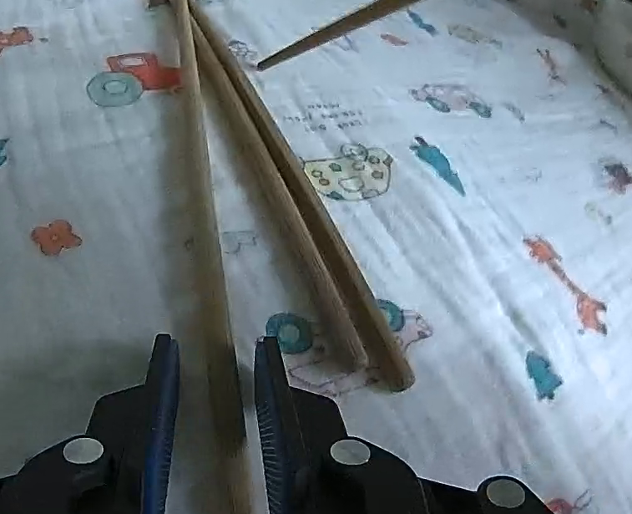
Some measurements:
lens-to-spot at pixel column 310, row 181 distance: 0.179 meters
lens-to-spot at pixel column 507, row 177 distance: 0.232 meters
lens-to-spot at pixel column 350, row 80 distance: 0.232 meters
lens-to-spot at pixel column 349, row 345 distance: 0.145 meters
lens-to-spot at pixel column 95, row 494 distance: 0.069 meters
lens-to-spot at pixel column 73, row 171 distance: 0.148 meters
3D distance between the spot at pixel column 73, row 171 and the spot at pixel column 303, row 471: 0.119 meters
